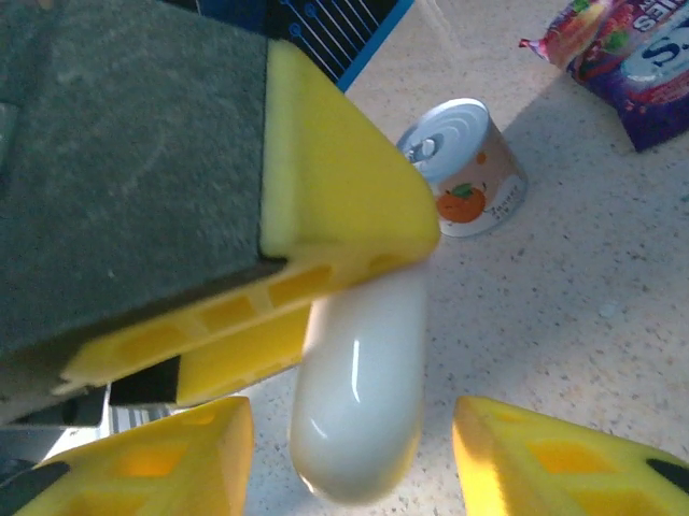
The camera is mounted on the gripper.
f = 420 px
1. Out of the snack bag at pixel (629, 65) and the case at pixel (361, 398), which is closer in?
The case.
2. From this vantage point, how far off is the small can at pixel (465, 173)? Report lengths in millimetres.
About 255 millimetres.
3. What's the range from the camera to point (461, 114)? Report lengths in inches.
About 11.0 inches.
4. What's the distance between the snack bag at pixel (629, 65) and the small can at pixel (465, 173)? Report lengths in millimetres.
About 112 millimetres.
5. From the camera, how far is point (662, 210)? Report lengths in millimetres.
About 220 millimetres.
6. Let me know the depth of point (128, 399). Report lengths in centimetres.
About 10.1 centimetres.
